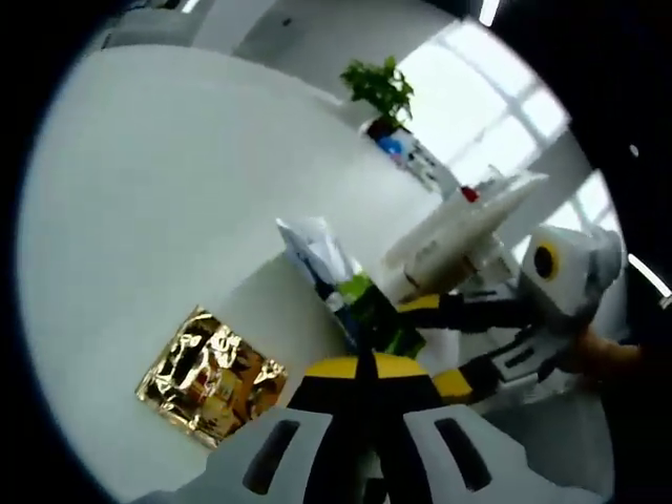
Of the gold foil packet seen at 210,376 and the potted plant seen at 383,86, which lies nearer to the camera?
The gold foil packet is closest.

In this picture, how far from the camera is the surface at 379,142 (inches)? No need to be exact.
The camera is 34 inches from the surface at 379,142.

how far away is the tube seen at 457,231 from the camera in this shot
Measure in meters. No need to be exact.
I'd estimate 0.18 meters.

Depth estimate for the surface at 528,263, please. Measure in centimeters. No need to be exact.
Close to 14 centimeters.

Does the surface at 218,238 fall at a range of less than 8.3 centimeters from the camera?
No.

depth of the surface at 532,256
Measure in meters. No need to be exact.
About 0.13 meters.

